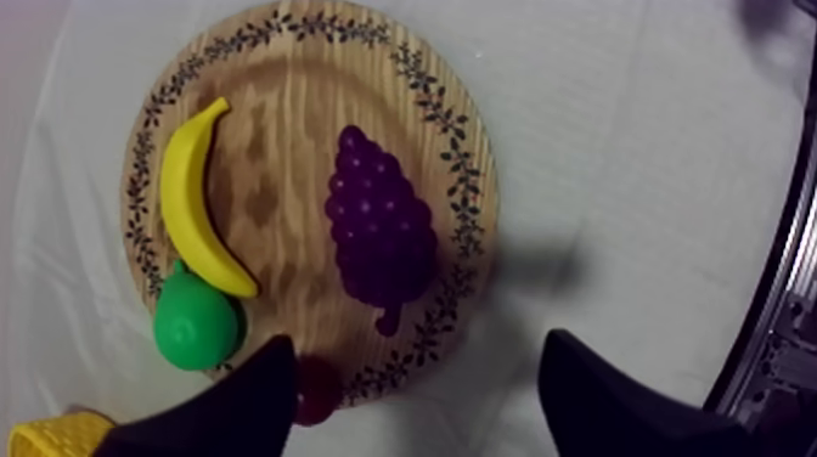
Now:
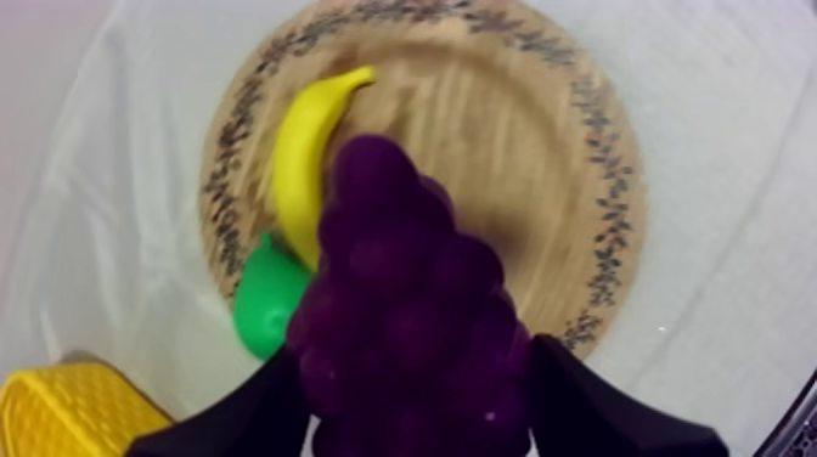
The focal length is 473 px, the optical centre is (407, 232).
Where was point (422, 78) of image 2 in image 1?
[268, 93]
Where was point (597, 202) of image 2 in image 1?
[441, 157]
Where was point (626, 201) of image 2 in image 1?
[468, 148]
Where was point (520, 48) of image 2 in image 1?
[341, 39]
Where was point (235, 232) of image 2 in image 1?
[155, 268]
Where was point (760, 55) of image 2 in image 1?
out of view
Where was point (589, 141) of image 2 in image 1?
[418, 103]
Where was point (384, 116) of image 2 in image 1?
[245, 135]
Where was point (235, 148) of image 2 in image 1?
[142, 195]
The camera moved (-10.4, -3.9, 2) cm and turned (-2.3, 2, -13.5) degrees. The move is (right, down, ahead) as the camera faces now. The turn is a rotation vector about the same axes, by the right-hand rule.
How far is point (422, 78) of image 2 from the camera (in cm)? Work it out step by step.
In image 1: (268, 93)
Lens distortion: too large to triangulate
Depth: about 32.3 cm
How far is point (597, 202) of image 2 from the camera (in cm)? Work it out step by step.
In image 1: (441, 157)
Lens distortion: too large to triangulate
Depth: about 30.3 cm
